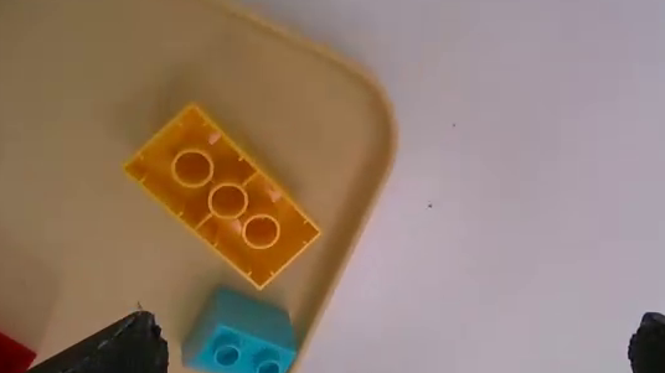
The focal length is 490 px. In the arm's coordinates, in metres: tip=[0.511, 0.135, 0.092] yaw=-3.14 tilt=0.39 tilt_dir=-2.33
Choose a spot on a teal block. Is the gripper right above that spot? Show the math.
Teal block: at (242, 337)
Going straight down, the gripper lands at: (319, 204)
Offset right in the picture ≈ -0.032 m
Offset up in the picture ≈ -0.041 m
Picture right, in the arm's axes = (cos(yaw), sin(yaw)) = (cos(-3.14), sin(-3.14)) = (-1.000, -0.002)
Picture up, in the arm's axes = (-sin(yaw), cos(yaw)) = (0.002, -1.000)
Move = offset right · picture right + offset up · picture up = -0.032 · (-1.000, -0.002) + (-0.041) · (0.002, -1.000) = (0.032, 0.041) m
New position = tip + move = (0.511, 0.135) + (0.032, 0.041) = (0.543, 0.176) m
Length of the move = √(0.032² + 0.041²) = 0.052 m
Lined up (within 0.02 m)? 0.052 ≥ 0.02, so no
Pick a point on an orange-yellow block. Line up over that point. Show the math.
Orange-yellow block: at (226, 196)
Going straight down, the gripper lands at: (319, 204)
Offset right in the picture ≈ -0.035 m
Offset up in the picture ≈ 0.010 m
Picture right, in the arm's axes = (cos(yaw), sin(yaw)) = (cos(-3.14), sin(-3.14)) = (-1.000, -0.002)
Picture up, in the arm's axes = (-sin(yaw), cos(yaw)) = (0.002, -1.000)
Move = offset right · picture right + offset up · picture up = -0.035 · (-1.000, -0.002) + 0.010 · (0.002, -1.000) = (0.035, -0.010) m
New position = tip + move = (0.511, 0.135) + (0.035, -0.010) = (0.546, 0.125) m
Length of the move = √(0.035² + (-0.010)²) = 0.036 m
Lined up already (within 0.02 m)? 0.036 ≥ 0.02, so no
